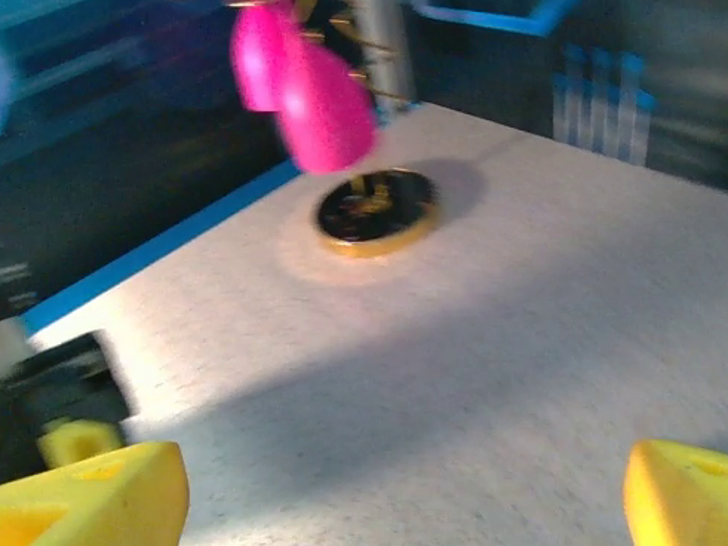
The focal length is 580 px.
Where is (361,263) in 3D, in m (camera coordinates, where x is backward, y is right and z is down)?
(-0.660, -0.003, -0.011)

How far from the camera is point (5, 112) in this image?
65.6cm

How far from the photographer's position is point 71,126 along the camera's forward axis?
0.70 metres

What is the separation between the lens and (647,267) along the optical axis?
1.807 ft

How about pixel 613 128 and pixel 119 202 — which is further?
pixel 119 202

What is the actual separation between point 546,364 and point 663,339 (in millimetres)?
103

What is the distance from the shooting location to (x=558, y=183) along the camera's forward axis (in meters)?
0.69

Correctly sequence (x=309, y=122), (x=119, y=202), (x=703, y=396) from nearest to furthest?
(x=703, y=396)
(x=309, y=122)
(x=119, y=202)

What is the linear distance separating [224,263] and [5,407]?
49.8 cm

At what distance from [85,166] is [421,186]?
41.9 centimetres

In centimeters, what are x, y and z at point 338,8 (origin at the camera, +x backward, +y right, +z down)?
(-85.8, -3.7, -39.6)

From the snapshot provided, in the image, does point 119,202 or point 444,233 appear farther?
point 119,202

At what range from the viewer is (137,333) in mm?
658

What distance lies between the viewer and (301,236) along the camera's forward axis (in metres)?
0.72

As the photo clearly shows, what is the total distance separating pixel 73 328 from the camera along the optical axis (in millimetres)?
693

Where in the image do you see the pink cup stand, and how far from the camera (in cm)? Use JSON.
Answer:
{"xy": [312, 71], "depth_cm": 49.5}

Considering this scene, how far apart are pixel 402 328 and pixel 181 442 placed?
225 mm

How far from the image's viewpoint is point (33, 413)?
0.762ft
